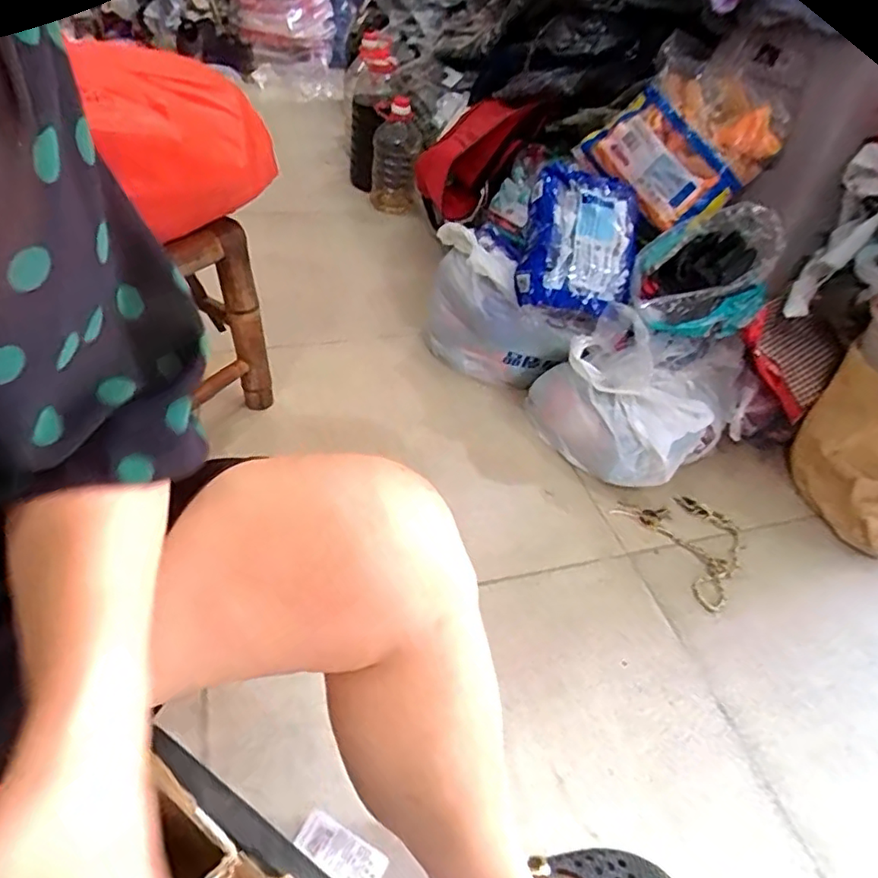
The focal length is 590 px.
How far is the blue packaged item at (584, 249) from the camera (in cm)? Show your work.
Edge pixels: (591, 172), (563, 312)
True span ~ 23.1 cm
Apparent span = sqrt((591 - 563)**2 + (312 - 172)**2) = 143 px
Distance = focal length * true span / apparent span = 590 * 23.1 / 143 = 95.3 cm
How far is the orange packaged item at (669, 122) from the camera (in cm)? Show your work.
Edge pixels: (755, 80), (639, 206)
True span ~ 27.5 cm
Apparent span = sqrt((755 - 639)**2 + (206 - 80)**2) = 171 px
Distance = focal length * true span / apparent span = 590 * 27.5 / 171 = 94.9 cm
